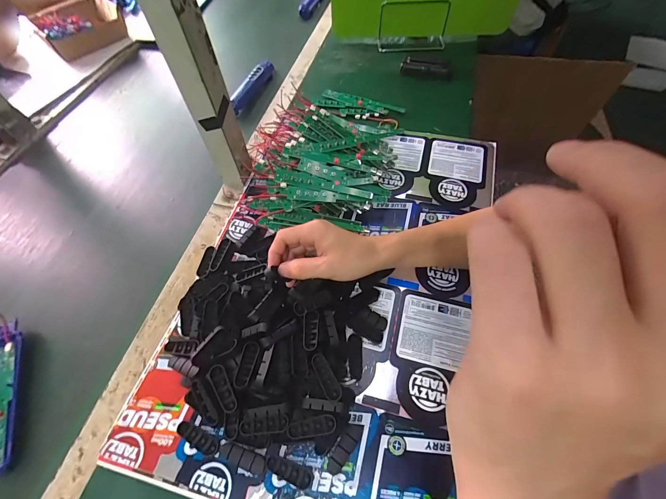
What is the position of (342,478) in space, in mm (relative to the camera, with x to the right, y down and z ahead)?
(9, 222, 298)

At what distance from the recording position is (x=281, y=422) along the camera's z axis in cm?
31.1

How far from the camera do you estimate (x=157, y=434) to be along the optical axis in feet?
1.05

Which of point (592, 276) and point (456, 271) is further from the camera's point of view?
point (456, 271)

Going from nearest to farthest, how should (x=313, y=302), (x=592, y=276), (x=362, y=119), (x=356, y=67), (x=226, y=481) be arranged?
(x=592, y=276) → (x=226, y=481) → (x=313, y=302) → (x=362, y=119) → (x=356, y=67)

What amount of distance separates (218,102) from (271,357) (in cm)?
31.6

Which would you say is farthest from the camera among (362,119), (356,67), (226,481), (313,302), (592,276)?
(356,67)

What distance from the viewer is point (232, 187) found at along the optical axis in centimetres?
50.7

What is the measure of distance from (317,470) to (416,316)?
0.19 m

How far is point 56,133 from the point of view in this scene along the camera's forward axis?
2.150ft

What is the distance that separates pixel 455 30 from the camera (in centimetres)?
77.0

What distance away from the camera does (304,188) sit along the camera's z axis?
0.44 metres

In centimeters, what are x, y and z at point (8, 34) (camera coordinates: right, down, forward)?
(-76.4, -50.6, 72.5)

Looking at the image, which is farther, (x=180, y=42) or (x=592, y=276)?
(x=180, y=42)

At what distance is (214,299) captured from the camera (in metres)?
0.38

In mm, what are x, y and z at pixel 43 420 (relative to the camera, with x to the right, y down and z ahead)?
(-345, 203, 367)

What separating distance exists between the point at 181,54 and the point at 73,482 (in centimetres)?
46.1

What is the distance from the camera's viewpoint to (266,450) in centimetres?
30.9

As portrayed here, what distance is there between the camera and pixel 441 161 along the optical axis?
508 millimetres

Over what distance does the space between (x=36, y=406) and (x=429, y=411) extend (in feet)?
1.50

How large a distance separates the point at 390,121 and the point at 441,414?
1.606 feet

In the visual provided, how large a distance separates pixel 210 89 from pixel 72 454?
43.4cm
